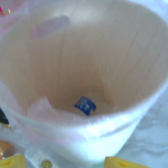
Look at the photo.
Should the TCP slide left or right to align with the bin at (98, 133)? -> right
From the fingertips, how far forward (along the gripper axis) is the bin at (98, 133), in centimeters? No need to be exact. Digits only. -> 7
